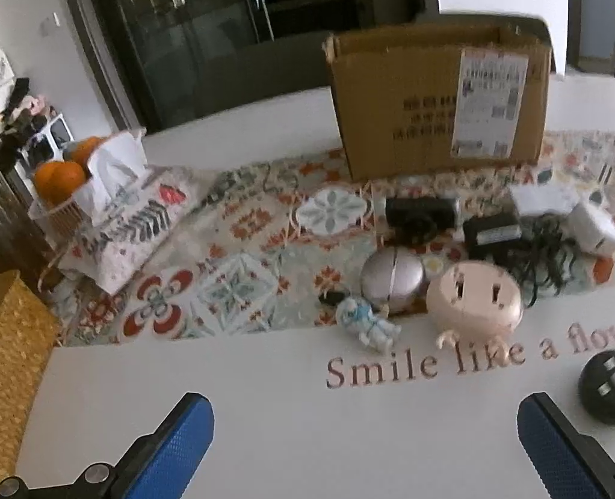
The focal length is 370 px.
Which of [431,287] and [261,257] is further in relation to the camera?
[261,257]

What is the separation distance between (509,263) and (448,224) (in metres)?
0.08

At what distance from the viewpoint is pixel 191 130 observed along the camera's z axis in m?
0.75

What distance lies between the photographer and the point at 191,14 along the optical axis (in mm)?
1405

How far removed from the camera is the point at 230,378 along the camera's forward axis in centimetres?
28.3

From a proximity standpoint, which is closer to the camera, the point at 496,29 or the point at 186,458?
the point at 186,458

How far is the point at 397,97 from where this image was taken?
350mm

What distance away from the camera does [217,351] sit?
306 millimetres

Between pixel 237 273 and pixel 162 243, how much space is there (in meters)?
0.15

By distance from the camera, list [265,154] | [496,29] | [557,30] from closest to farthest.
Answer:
[496,29] → [265,154] → [557,30]

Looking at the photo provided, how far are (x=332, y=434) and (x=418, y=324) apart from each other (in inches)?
4.21

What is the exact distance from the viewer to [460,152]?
0.38 metres

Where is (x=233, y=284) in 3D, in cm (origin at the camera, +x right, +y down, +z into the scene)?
(-7.4, 3.3, 36.1)

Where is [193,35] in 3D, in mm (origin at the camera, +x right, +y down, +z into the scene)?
(-568, -1012, 1480)

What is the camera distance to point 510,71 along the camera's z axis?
0.31 meters

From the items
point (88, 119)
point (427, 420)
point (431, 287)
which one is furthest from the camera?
point (88, 119)

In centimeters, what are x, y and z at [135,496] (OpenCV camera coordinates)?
(-4.2, 5.4, 6.4)

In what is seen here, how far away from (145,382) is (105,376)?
6.1 centimetres

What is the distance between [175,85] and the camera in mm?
1658

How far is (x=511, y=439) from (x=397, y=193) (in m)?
0.28

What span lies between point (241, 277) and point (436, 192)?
0.23 m

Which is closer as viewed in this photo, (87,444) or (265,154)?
(87,444)

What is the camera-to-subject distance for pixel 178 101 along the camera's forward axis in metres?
1.72
